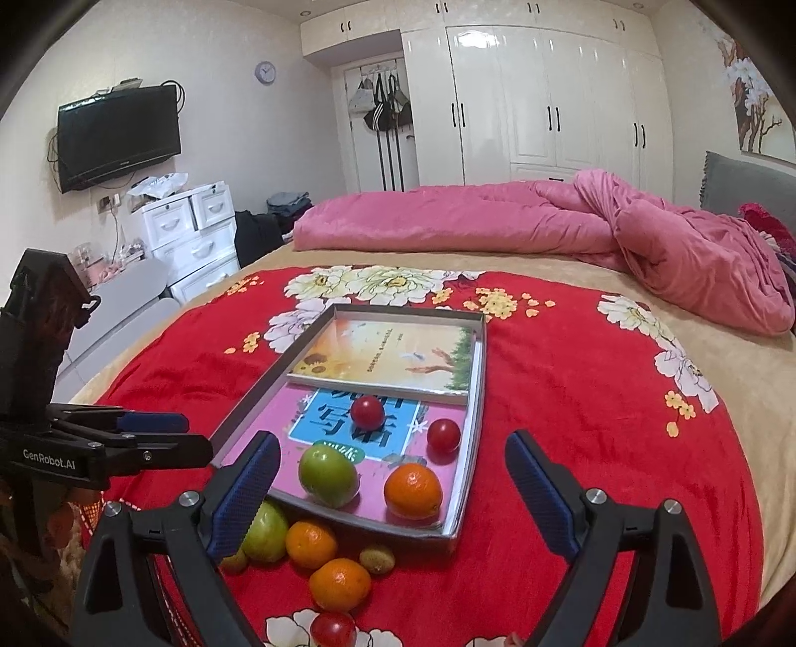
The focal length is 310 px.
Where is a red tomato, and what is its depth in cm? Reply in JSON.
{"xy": [443, 436], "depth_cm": 23.9}
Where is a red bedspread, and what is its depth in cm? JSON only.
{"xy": [584, 369], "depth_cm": 29.9}
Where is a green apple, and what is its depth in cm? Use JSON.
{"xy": [327, 475], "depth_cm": 18.8}
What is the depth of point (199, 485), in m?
0.22
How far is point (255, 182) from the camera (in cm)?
192.1
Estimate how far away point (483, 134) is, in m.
2.00
